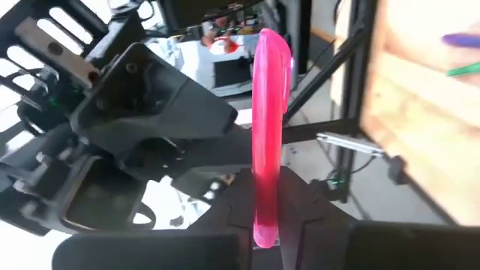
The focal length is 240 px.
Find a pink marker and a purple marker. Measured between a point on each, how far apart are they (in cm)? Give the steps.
Pink marker: at (272, 52), depth ~ 9.3 cm
Purple marker: at (467, 40), depth ~ 30.6 cm
Gap in the image plane ~ 29.2 cm
Depth gap = 30.6 - 9.3 = 21.3 cm
Total distance = sqrt(gap in the image plane**2 + depth gap**2) = sqrt(29.2**2 + 21.3**2) = 36.1 cm
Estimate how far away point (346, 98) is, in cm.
62.6
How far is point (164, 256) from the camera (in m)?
0.035
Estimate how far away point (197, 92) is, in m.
0.114
